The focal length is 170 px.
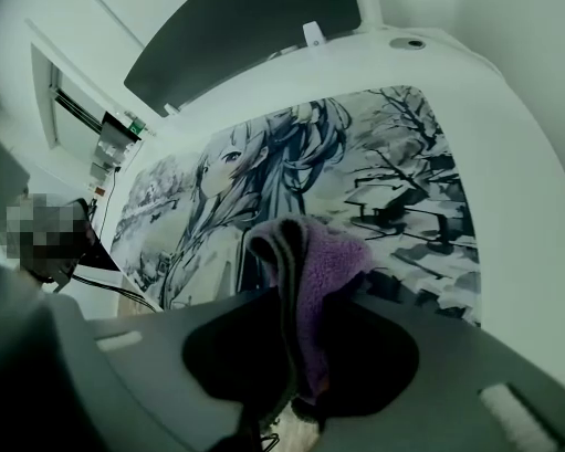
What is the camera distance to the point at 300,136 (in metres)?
0.175

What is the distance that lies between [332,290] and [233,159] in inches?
8.15

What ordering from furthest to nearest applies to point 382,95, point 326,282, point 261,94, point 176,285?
point 261,94
point 176,285
point 382,95
point 326,282

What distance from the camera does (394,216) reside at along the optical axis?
107 millimetres

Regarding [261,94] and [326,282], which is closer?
[326,282]

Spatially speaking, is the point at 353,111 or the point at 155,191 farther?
the point at 155,191

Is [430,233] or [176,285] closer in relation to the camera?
[430,233]

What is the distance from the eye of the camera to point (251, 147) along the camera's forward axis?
211mm

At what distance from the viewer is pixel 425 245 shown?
9.1 centimetres

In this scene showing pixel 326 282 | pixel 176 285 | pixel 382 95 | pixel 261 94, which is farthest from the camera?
pixel 261 94

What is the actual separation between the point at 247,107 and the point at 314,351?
0.353 m

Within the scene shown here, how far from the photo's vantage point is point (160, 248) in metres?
0.248

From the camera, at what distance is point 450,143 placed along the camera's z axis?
0.304ft

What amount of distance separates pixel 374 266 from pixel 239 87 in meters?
0.461

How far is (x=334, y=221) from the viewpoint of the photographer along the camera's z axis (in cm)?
12.9

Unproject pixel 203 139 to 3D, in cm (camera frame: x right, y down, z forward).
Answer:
(-16.1, -16.7, 29.7)

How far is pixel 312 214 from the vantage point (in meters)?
0.140

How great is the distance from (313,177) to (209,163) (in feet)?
0.611

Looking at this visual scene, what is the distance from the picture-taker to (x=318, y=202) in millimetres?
140

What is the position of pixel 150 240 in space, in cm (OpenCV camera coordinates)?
(-24.3, 3.1, 27.6)

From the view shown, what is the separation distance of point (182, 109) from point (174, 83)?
0.395ft

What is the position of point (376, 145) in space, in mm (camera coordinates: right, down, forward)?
(86, -74, 128)

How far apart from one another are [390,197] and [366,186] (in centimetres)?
2.2
